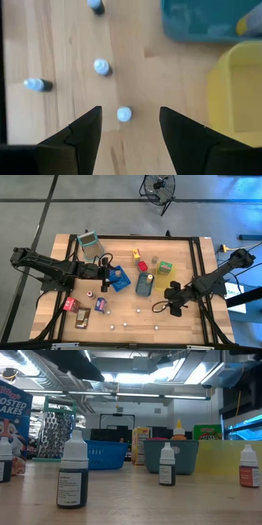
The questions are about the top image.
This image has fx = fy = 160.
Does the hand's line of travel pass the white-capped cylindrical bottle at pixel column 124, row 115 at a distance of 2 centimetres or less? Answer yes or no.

No

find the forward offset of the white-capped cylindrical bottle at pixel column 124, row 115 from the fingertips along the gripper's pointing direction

6.6 centimetres

